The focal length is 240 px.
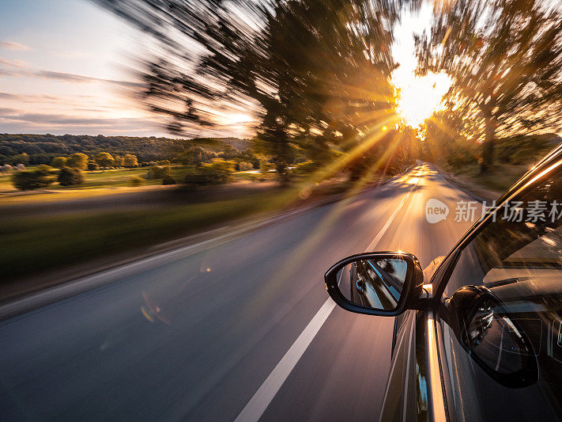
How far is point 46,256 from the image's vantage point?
439cm

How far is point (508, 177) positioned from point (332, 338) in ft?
50.6

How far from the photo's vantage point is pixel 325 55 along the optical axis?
10286 mm

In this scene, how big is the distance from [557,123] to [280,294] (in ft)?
31.5

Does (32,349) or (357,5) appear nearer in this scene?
(32,349)

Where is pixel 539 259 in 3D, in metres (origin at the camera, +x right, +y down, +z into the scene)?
(1.21, 0.22, 1.11)

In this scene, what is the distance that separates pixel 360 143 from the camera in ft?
67.1

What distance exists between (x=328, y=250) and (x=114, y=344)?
3.64 m

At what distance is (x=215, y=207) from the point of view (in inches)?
361

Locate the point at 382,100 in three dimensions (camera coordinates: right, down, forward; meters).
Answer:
(7.80, -8.39, 18.28)

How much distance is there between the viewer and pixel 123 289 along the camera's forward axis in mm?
3390

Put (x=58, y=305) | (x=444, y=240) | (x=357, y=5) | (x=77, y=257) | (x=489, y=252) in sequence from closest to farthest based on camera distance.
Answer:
(x=489, y=252), (x=58, y=305), (x=77, y=257), (x=444, y=240), (x=357, y=5)

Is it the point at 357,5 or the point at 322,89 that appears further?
the point at 322,89

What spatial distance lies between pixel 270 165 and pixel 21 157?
10.5m

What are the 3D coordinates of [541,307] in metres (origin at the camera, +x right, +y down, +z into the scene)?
(0.94, 0.35, 0.86)

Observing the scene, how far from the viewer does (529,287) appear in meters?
0.95

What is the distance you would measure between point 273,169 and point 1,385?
1307 cm

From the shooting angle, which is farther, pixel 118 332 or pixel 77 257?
pixel 77 257

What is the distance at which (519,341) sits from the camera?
2.58ft

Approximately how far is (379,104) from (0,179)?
68.8 feet

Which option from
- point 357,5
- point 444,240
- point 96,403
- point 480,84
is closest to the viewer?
point 96,403

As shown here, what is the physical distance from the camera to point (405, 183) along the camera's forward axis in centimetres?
2013

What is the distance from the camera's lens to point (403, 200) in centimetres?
1105
